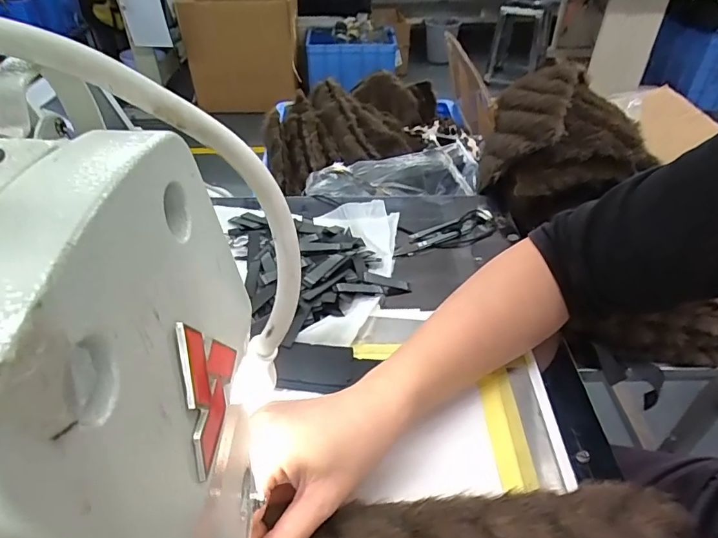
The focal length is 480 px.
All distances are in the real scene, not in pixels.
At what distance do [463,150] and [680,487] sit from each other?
1.449 feet

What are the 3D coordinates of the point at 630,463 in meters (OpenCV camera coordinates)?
(0.263, 0.189, 0.469)

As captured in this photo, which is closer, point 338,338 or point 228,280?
point 228,280

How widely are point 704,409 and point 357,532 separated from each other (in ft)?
2.577

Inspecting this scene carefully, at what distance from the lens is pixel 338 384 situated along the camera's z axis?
14.28 inches

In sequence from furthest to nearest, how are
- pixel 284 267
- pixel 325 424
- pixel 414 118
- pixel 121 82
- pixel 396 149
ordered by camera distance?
pixel 414 118 > pixel 396 149 > pixel 325 424 > pixel 284 267 > pixel 121 82

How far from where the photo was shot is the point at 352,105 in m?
0.809

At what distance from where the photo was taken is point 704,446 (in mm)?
806

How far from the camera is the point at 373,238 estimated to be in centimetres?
48.9

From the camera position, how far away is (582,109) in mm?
563

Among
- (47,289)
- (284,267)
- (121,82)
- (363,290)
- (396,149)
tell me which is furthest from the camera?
(396,149)

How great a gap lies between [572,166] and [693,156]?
0.764ft

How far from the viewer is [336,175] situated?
60.3 cm

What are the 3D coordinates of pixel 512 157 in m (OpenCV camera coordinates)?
(0.175, -0.126, 0.549)

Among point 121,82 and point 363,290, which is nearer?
point 121,82

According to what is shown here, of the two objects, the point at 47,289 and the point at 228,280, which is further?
the point at 228,280

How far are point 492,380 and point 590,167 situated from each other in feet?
0.948

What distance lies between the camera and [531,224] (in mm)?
569

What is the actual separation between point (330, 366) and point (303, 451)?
118 millimetres

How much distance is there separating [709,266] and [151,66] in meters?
2.780

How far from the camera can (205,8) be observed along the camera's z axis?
2.532 meters

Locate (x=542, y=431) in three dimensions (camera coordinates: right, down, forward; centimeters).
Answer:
(27.3, 24.3, 72.3)

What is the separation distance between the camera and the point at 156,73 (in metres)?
2.554
